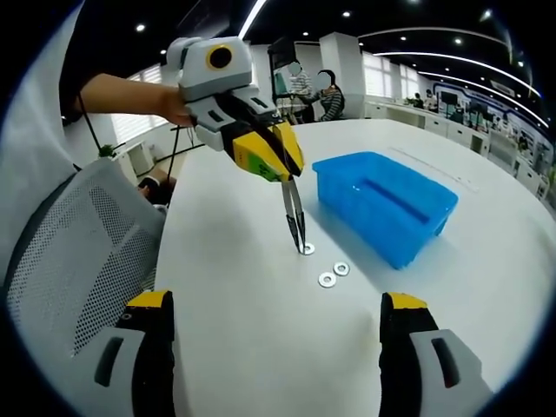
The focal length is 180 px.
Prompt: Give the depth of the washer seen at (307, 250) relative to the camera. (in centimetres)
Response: I'd estimate 18.4 centimetres.

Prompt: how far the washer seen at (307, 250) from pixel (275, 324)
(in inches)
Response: They're about 3.3 inches apart.

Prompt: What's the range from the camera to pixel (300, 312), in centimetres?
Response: It's about 13.1 centimetres away.

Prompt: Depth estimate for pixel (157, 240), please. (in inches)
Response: 10.0 inches, roughly.

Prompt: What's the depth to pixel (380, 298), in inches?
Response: That's 5.0 inches.

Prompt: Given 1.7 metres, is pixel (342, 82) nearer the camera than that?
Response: no

